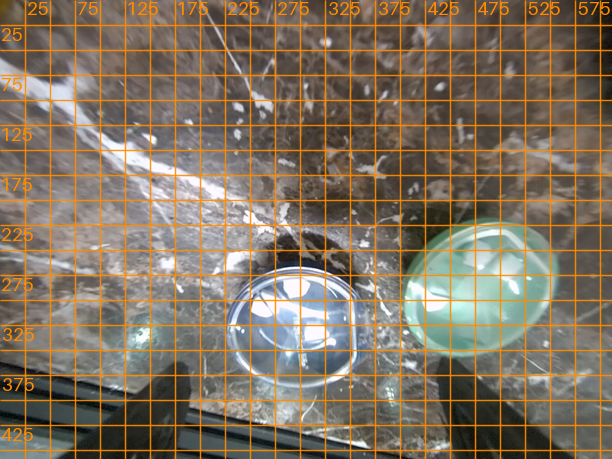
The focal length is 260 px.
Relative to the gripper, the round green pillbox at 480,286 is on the right.
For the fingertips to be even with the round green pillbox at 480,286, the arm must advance 2 inches.
